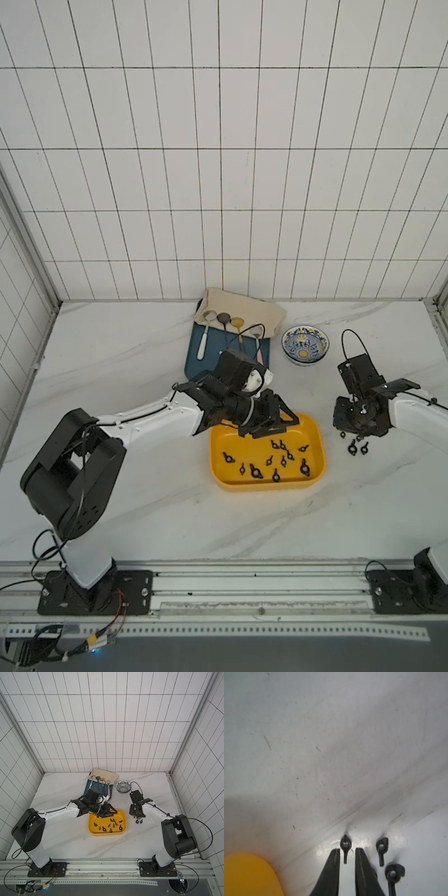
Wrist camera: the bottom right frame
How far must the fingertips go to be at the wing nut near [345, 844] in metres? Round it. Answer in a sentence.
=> The wing nut near [345, 844] lies roughly 0.03 m from the fingertips.
